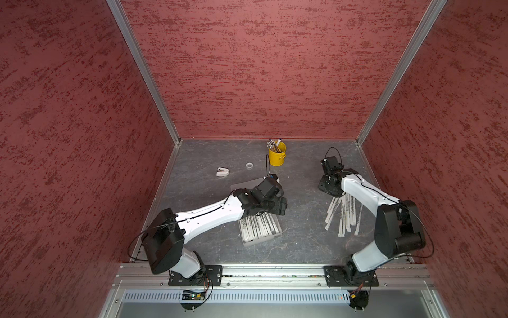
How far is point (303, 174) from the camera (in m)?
1.068
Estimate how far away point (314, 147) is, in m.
1.205
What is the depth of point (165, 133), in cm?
113.8
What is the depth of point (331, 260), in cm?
80.0
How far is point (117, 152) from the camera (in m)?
0.753
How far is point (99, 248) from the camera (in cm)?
67.2
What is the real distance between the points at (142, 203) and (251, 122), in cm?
71.4
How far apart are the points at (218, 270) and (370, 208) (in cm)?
61.0
